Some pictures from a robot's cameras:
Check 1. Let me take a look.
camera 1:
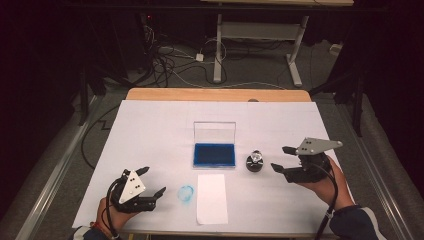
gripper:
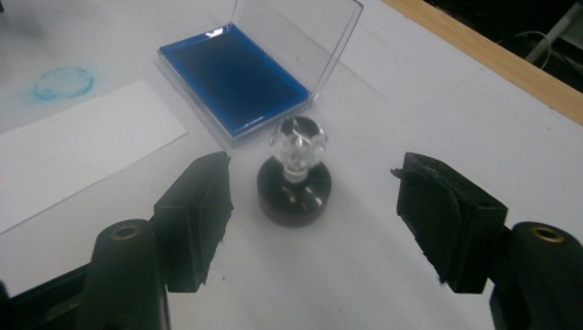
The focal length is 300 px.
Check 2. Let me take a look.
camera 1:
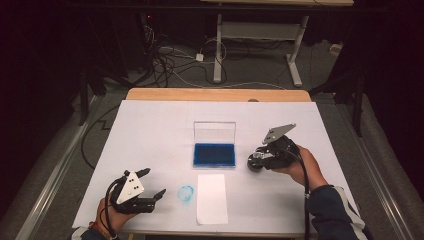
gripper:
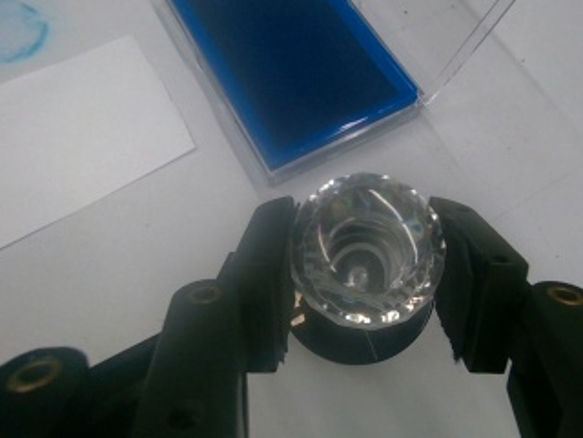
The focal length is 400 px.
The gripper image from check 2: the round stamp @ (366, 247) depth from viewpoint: 9cm
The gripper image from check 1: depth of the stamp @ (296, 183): 20cm
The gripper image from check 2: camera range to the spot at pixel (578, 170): 19cm
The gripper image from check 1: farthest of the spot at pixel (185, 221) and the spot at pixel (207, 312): the spot at pixel (207, 312)
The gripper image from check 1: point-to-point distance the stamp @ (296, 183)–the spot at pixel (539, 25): 172cm
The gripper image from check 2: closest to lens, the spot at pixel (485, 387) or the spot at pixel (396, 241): the spot at pixel (396, 241)
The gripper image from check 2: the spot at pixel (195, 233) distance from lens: 18cm
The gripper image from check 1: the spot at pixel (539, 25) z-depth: 134cm
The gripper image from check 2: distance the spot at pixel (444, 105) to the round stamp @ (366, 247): 15cm
